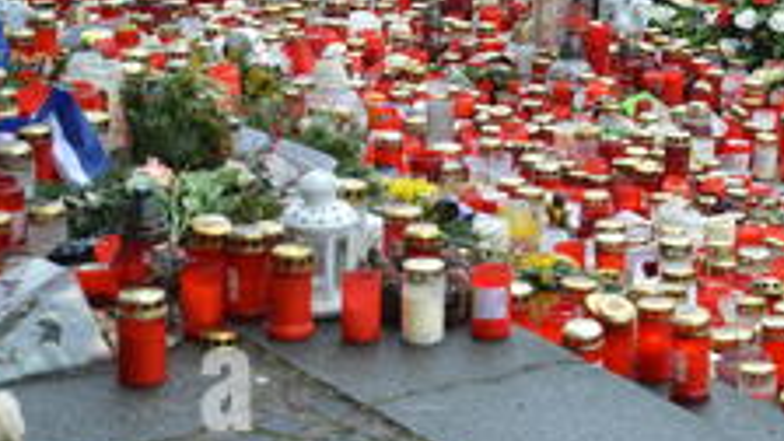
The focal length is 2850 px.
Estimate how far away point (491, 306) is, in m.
5.375
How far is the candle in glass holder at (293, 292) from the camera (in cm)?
534.0
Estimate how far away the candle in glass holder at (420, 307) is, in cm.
534.0
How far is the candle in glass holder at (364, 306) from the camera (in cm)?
534.4
